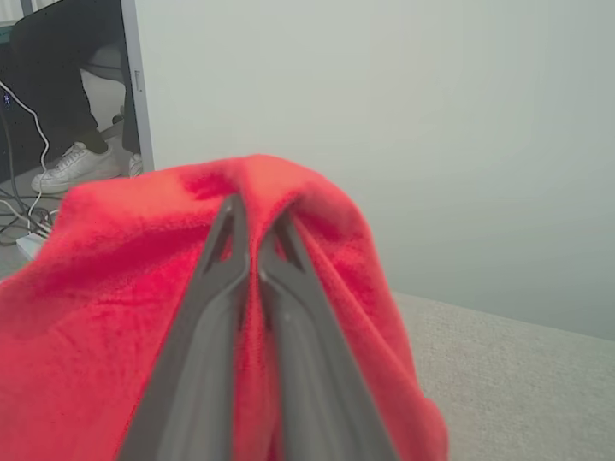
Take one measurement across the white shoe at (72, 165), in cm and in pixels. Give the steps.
Actual span ≈ 26.0 cm
Endpoints: (33, 177), (113, 154)
Span in pixels = √((113 - 33)² + (177 - 154)²) = 83 px
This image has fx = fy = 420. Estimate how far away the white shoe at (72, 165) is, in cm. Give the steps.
Depth = focal length · actual span / span in pixels = 420 · 26.0 / 83 = 131.6 cm
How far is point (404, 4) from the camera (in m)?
0.545
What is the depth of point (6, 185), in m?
1.356
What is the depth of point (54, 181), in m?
1.315
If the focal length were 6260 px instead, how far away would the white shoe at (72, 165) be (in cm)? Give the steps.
Depth = focal length · actual span / span in pixels = 6260 · 26.0 / 83 = 1961.0 cm
